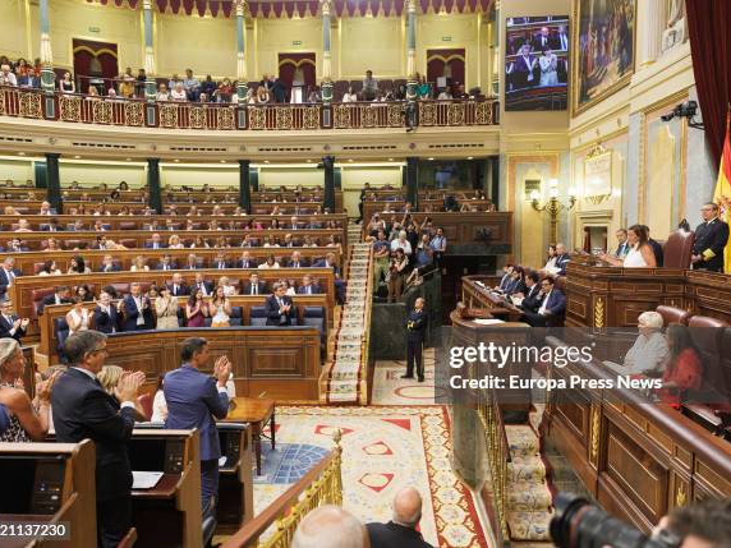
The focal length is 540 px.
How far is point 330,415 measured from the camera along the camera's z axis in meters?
6.75

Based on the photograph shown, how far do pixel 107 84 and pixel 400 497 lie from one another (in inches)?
694

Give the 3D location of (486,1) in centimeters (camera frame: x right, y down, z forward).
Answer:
(374, -844, 1685)

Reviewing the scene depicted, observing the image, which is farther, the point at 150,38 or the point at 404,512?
the point at 150,38

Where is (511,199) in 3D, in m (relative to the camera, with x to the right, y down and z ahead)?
(3.77, -1.91, 14.02)

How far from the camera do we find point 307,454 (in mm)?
5534

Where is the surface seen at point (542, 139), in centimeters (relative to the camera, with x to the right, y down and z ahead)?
(445, -338, 1368)

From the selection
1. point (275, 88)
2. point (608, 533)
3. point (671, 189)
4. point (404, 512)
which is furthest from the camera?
point (275, 88)

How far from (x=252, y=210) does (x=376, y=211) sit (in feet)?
11.5

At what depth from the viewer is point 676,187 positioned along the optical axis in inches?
295

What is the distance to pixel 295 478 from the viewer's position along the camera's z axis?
498 centimetres

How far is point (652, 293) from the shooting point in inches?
200

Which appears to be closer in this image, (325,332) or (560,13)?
(325,332)

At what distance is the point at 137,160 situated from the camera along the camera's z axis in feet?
48.9

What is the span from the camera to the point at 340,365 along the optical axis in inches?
309

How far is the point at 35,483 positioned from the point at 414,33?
16.8 meters

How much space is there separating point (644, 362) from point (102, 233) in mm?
9725

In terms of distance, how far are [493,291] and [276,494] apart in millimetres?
5026

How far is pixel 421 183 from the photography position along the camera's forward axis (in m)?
17.4

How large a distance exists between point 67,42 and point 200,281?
42.1 ft

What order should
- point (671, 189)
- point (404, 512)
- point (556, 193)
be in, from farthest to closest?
point (556, 193) → point (671, 189) → point (404, 512)

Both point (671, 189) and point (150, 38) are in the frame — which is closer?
point (671, 189)

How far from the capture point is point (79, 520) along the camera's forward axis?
2132 millimetres
